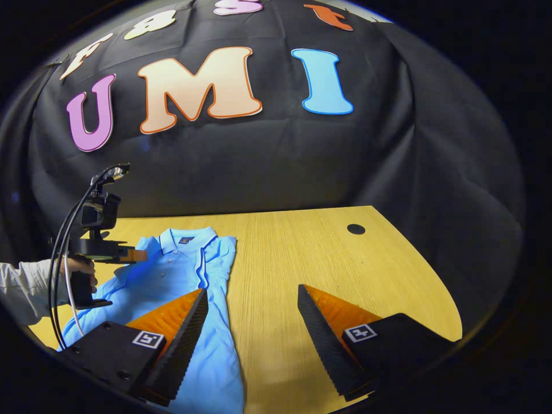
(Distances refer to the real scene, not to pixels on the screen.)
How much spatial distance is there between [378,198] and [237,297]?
64.0cm

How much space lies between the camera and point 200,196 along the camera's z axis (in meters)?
0.563

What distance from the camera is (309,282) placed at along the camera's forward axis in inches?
13.24

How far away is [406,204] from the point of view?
68.0 centimetres

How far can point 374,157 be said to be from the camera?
566mm

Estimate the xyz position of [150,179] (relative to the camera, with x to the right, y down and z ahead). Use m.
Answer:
(-0.406, -0.109, 0.495)

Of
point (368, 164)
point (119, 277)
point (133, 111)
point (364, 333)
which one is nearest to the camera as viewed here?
point (364, 333)

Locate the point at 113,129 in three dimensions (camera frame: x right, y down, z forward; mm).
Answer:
(-499, -292, 356)

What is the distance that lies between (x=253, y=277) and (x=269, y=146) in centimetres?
39.8

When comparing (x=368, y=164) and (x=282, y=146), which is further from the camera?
(x=368, y=164)

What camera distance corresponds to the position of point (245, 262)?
39.5cm

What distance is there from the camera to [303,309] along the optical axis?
0.128 metres

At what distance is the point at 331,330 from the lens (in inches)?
3.04

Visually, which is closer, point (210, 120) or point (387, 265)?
point (387, 265)

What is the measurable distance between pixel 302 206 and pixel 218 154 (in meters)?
0.337

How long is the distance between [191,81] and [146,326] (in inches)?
23.60

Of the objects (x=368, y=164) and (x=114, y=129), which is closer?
(x=114, y=129)

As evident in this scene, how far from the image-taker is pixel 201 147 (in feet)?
1.565

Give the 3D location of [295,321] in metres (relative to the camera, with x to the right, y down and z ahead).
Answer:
(0.040, 0.217, 0.254)

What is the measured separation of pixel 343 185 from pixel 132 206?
781 mm

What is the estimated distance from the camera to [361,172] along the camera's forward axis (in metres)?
0.591

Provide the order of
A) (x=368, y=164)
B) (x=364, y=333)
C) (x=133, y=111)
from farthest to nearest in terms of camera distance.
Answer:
1. (x=368, y=164)
2. (x=133, y=111)
3. (x=364, y=333)

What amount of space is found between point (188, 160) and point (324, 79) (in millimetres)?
510
